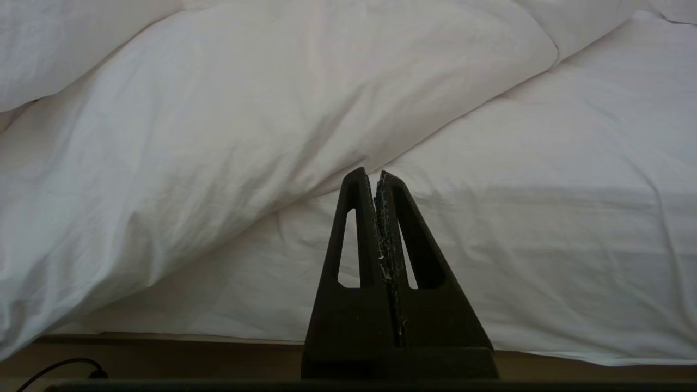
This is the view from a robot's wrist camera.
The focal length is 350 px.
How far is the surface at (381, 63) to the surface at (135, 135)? around 23.1 cm
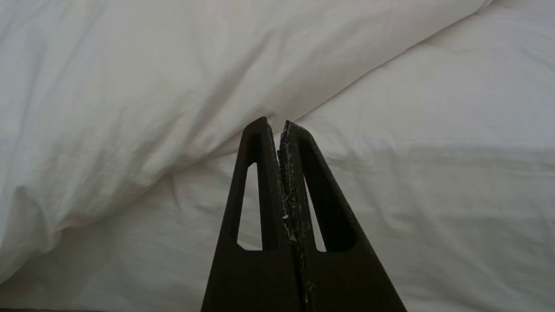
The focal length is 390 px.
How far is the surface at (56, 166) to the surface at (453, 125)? around 31.9 cm
